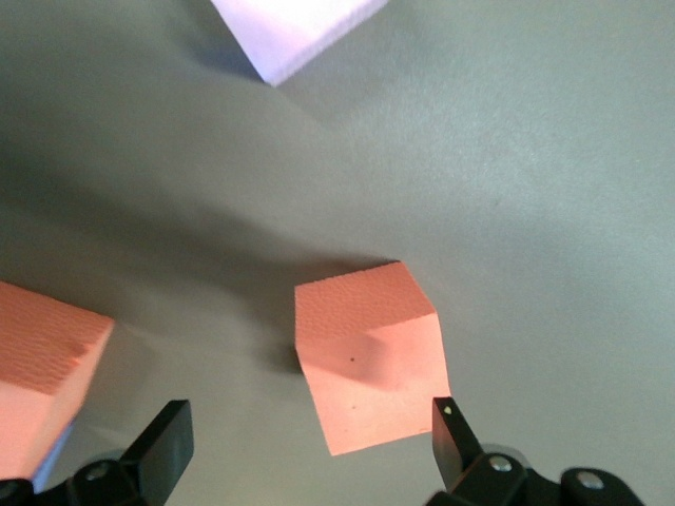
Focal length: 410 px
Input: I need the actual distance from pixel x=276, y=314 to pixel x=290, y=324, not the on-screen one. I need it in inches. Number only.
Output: 0.4
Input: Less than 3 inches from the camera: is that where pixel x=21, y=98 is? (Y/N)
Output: N.
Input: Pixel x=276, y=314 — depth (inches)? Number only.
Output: 8.8
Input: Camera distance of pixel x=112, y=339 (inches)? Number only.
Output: 8.5
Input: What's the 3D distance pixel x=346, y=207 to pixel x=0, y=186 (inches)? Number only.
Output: 6.3
